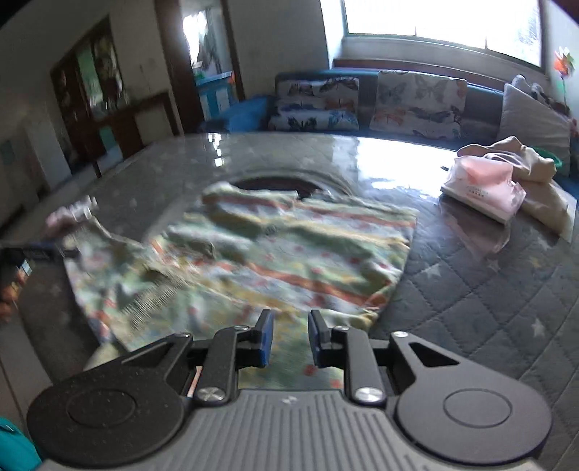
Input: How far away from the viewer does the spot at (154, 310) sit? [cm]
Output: 24.1 centimeters
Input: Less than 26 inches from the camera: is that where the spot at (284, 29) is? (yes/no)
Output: no
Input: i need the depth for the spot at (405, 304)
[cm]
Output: 23.6 centimeters
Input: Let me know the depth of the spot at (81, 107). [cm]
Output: 300.9 centimeters
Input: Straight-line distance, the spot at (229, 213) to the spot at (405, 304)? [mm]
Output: 262 millimeters
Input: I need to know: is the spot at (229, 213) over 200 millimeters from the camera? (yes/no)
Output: yes
